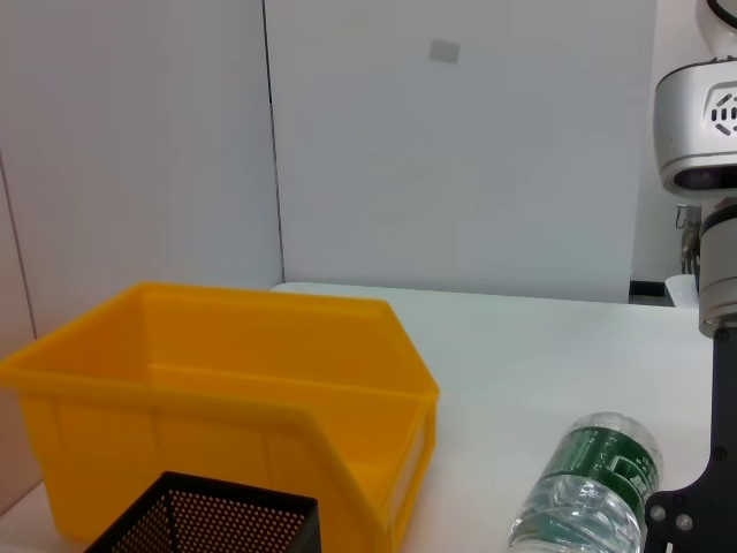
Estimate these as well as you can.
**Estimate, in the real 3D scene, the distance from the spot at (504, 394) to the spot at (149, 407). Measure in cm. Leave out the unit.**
31.3

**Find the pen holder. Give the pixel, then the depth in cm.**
(209, 524), 29.9 centimeters

